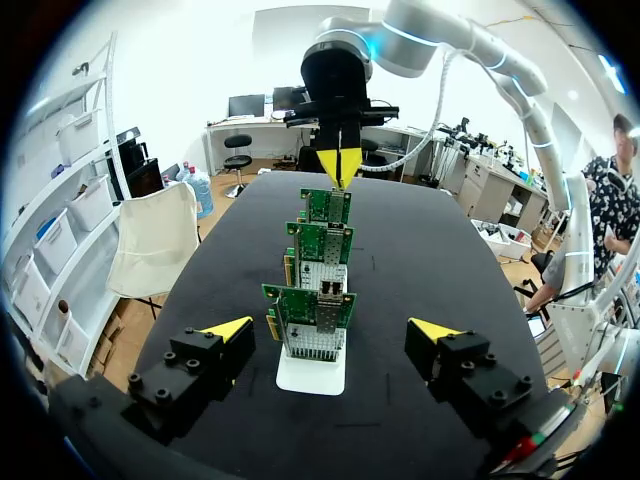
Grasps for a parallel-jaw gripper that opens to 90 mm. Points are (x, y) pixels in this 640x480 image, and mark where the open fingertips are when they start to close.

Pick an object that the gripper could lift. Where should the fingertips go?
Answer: [[255, 306], [360, 320]]

